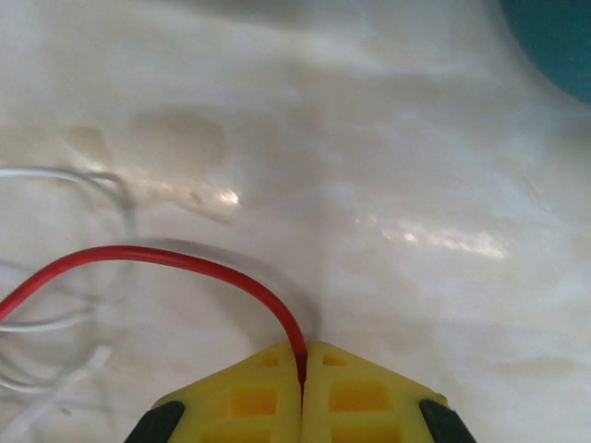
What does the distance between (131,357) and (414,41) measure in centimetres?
10.7

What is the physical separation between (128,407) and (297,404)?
5.8cm

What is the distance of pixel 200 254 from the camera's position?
0.092 metres

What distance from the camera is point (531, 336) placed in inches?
3.73

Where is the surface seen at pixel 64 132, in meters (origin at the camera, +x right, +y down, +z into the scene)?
(-0.057, -0.023, 0.089)

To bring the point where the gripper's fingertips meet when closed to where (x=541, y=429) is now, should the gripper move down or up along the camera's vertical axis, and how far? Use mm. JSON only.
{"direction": "down", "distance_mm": 20}

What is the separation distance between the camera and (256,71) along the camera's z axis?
0.287 feet

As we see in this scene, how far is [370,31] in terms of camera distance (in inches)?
3.42

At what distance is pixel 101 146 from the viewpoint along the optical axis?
8.9 centimetres

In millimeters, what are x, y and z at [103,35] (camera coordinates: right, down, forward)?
(-46, -46, 86)

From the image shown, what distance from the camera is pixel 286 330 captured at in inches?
3.57

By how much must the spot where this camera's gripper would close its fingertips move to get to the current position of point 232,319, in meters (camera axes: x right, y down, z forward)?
(-0.017, -0.011, 0.000)

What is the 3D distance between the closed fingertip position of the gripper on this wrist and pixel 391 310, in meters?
0.027

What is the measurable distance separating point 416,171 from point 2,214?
105 mm

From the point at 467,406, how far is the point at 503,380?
0.039 feet

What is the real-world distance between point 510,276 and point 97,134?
0.361ft

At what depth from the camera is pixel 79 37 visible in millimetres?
86

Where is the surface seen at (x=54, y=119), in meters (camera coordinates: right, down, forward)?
(-0.059, -0.026, 0.088)

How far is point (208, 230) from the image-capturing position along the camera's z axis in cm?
9.1

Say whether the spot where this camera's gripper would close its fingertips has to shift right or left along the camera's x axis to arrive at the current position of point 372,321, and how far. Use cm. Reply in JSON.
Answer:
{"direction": "right", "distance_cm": 1.9}

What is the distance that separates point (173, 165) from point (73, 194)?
2.6cm

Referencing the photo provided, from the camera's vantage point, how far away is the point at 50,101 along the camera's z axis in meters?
0.088
